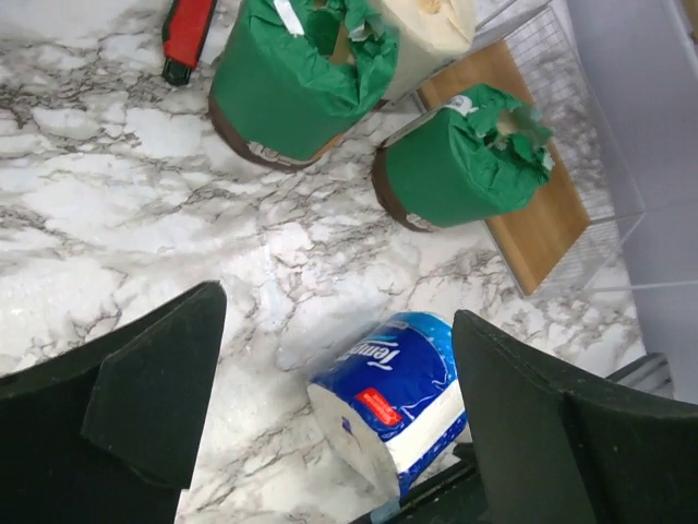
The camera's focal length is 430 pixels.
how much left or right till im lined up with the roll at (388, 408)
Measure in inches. 1.2 in to the right
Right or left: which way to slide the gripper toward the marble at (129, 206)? Left
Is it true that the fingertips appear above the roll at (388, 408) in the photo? Yes
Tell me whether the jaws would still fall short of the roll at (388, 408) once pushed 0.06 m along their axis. No
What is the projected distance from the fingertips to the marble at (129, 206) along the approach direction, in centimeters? 16.0 cm
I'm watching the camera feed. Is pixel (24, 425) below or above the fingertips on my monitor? Below
